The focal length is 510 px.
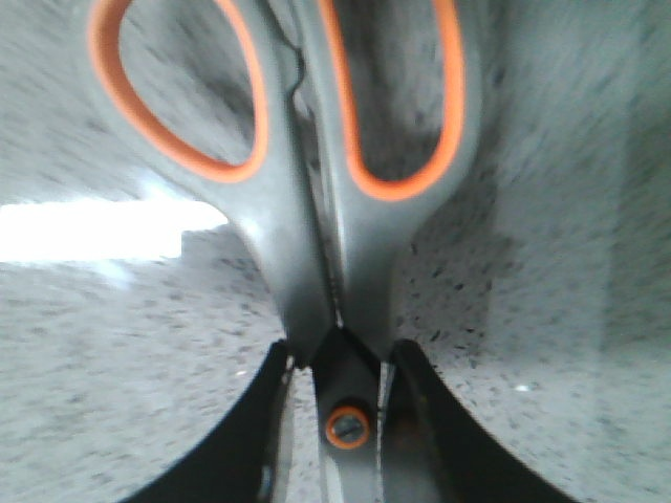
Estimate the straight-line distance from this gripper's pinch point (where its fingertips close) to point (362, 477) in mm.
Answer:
28

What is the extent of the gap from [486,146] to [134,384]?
12.5cm

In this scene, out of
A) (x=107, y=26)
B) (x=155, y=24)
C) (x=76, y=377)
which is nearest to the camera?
(x=107, y=26)

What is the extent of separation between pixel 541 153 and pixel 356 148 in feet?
0.21

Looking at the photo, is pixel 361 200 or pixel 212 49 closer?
pixel 361 200

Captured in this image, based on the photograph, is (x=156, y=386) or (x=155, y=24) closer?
(x=155, y=24)

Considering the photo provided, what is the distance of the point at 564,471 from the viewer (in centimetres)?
16.5

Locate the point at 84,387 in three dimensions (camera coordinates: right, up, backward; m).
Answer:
(-0.078, -0.045, -0.159)

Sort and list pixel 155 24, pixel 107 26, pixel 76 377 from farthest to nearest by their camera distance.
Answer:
1. pixel 76 377
2. pixel 155 24
3. pixel 107 26

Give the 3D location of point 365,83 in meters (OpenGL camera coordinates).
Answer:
(0.007, 0.040, -0.132)

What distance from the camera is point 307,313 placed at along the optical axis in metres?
0.11

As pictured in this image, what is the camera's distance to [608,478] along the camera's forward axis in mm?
165

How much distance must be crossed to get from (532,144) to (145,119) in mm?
97

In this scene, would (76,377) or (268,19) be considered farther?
(76,377)

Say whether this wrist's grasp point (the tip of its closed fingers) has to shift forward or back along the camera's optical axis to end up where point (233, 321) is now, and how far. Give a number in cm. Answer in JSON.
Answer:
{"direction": "forward", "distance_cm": 3.6}

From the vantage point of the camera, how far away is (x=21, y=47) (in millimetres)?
132

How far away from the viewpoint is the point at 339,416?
0.12m

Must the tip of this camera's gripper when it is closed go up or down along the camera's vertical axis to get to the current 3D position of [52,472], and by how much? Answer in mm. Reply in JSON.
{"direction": "down", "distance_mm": 43}

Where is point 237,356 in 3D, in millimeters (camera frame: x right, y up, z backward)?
(-31, -35, -156)

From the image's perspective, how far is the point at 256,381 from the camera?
96 mm

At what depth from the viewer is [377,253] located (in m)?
0.11

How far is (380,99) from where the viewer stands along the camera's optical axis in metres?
0.13

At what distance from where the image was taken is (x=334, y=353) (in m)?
0.11

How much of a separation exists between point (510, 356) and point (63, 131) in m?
0.14

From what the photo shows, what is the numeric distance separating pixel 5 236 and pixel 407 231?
0.379ft

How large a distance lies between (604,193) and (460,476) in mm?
102

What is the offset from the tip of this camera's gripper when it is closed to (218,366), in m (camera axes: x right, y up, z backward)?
(-0.037, -0.007, -0.040)
